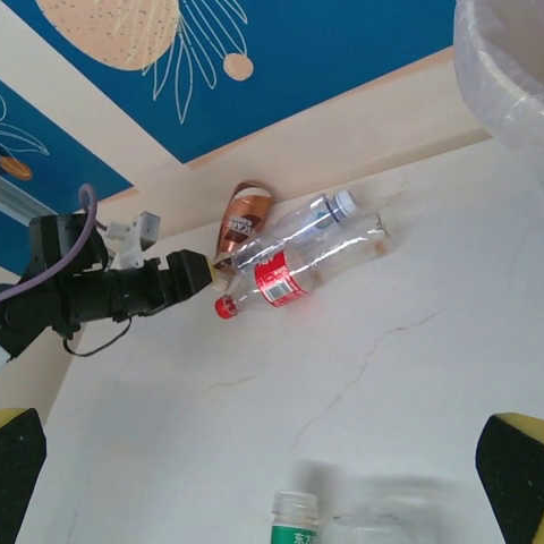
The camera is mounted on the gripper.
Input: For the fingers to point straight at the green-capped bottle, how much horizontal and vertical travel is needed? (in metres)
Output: Right 0.031 m and down 0.292 m.
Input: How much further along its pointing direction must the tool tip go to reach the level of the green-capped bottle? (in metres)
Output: Roughly 0.174 m.
